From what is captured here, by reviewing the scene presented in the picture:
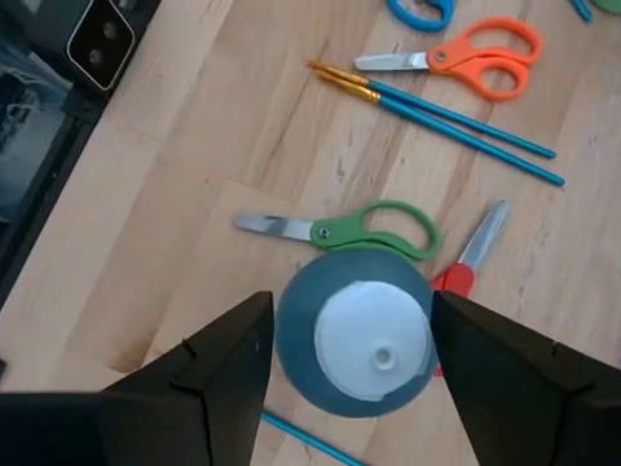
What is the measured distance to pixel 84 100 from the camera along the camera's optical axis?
0.27 metres

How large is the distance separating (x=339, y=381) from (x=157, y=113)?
0.23 m

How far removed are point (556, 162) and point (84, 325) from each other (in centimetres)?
31.1

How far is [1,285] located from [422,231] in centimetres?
25.7

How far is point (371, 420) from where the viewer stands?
0.24 metres

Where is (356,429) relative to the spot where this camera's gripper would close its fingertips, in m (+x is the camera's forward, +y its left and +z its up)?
(0.133, -0.016, -0.095)

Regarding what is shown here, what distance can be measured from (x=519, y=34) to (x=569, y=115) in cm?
6.4

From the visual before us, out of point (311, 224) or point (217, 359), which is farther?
point (311, 224)

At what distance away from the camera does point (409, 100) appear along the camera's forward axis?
269 mm

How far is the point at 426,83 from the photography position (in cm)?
27.4

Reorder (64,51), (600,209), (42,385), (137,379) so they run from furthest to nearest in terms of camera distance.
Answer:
1. (600,209)
2. (42,385)
3. (64,51)
4. (137,379)

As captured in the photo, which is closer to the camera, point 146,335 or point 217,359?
point 217,359

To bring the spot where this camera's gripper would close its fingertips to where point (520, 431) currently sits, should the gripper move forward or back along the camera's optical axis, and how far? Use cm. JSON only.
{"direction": "back", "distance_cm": 4.0}

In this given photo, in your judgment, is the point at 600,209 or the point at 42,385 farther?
the point at 600,209

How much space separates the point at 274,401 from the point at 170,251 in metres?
0.11

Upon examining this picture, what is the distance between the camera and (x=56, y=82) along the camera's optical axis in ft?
1.67

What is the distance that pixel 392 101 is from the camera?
0.27 metres

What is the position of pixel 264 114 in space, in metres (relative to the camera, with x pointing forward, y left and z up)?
(0.268, 0.029, 0.076)

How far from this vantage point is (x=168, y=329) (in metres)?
0.25

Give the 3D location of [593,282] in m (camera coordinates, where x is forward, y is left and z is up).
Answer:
(0.259, -0.177, -0.031)

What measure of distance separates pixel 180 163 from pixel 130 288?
0.08 metres

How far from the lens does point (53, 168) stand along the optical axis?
262 millimetres

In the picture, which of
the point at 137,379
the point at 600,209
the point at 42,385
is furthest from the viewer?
the point at 600,209

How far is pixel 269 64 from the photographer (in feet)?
0.90

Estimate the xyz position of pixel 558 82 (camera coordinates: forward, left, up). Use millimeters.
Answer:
(277, -165, 101)

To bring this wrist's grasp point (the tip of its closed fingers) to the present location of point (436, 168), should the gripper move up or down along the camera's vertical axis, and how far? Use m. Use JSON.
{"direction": "up", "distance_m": 0.060}

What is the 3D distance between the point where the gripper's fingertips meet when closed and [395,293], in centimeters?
1.4
